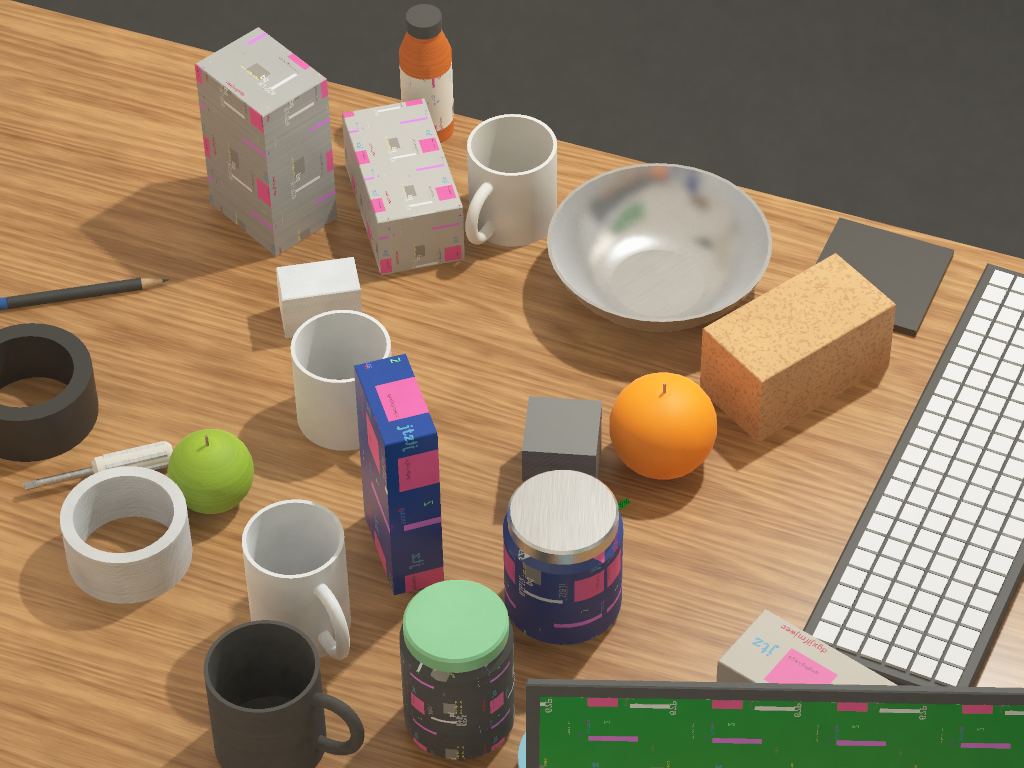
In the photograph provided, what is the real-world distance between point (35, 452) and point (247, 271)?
0.257 meters

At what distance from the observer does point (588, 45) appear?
144.18 inches

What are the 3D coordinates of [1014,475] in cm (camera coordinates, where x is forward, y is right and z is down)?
(237.1, 38.6, 7.0)

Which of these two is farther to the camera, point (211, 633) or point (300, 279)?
point (300, 279)

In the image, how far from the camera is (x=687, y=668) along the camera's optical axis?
2.271 m

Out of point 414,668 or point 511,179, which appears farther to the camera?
point 511,179

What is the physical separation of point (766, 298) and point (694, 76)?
1.232 m

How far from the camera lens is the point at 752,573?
2.331 m

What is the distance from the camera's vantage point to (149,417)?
2.445m

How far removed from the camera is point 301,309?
2479mm

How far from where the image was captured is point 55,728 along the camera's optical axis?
7.351ft

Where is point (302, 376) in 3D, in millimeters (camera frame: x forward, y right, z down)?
(2375, -161, -6)

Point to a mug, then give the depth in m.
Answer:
(266, 681), 2.239 m

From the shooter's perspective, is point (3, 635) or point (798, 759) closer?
point (798, 759)

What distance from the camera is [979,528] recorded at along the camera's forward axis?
233.6 cm

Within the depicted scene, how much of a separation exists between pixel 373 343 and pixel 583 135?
3.857ft

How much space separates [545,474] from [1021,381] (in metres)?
0.424

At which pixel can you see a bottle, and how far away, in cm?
[428, 67], 259.0 cm

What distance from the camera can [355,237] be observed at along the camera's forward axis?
258.0cm
